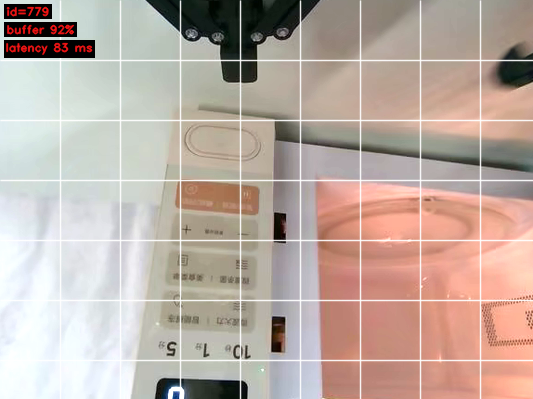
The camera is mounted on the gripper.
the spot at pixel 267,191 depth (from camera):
27cm
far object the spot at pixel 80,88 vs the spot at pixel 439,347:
The spot at pixel 439,347
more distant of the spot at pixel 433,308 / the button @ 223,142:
The spot at pixel 433,308
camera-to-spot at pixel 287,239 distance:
26cm
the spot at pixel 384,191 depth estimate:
34cm
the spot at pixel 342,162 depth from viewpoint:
32cm
